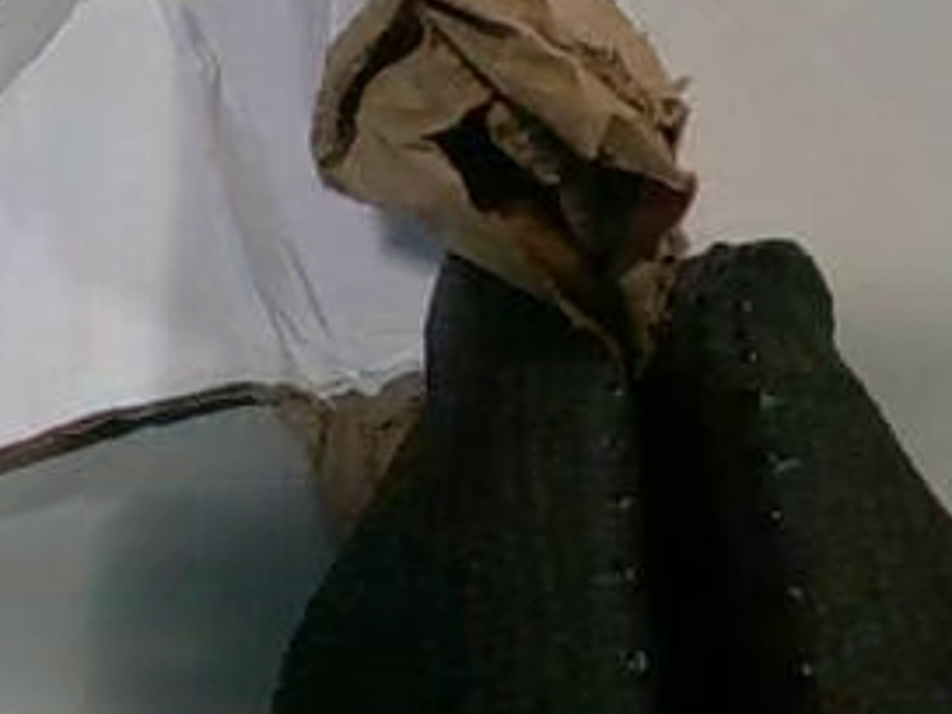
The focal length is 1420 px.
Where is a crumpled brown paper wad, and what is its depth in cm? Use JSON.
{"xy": [505, 103], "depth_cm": 8.1}
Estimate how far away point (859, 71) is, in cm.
14.9
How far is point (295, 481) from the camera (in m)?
0.116
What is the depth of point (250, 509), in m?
0.113
